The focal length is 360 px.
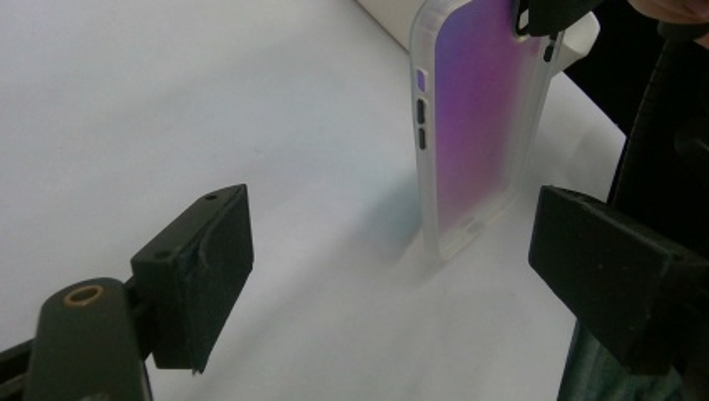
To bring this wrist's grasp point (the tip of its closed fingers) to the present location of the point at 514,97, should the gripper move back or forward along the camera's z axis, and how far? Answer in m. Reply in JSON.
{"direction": "forward", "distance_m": 0.052}

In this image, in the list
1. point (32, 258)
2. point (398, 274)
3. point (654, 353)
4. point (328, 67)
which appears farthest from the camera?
point (328, 67)

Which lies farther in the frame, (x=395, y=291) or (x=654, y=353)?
(x=395, y=291)

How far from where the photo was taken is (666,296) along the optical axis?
0.206ft

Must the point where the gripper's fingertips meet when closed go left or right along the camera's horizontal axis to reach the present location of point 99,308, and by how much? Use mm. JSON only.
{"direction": "left", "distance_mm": 51}

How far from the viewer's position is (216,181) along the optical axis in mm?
199

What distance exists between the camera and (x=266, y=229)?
200 millimetres

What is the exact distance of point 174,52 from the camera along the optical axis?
22.1cm

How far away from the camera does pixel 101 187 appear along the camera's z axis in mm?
172

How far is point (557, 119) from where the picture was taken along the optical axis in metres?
0.393

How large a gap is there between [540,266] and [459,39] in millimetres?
78

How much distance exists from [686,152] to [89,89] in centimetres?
45.5

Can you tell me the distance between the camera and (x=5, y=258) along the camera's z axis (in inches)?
5.76

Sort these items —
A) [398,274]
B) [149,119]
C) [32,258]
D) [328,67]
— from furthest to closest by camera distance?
[328,67] > [398,274] > [149,119] > [32,258]

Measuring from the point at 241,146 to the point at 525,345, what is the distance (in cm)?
22.7

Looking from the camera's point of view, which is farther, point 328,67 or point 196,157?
point 328,67

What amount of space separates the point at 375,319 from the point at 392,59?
21.7cm

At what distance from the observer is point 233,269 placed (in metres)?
0.083

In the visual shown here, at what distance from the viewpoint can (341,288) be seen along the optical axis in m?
0.204

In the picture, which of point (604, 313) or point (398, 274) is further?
point (398, 274)

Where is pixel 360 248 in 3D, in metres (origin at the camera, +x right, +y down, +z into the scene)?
(0.003, 0.029, 0.220)

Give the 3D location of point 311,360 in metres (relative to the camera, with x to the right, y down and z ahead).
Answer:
(-0.022, 0.080, 0.181)

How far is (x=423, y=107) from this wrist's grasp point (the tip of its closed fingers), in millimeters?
40

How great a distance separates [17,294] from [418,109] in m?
0.172

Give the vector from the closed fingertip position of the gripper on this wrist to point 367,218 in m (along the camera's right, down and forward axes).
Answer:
(-0.002, 0.009, 0.120)

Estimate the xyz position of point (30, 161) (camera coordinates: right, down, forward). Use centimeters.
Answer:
(-14.8, -1.8, 16.4)

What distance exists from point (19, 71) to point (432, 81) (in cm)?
20.1
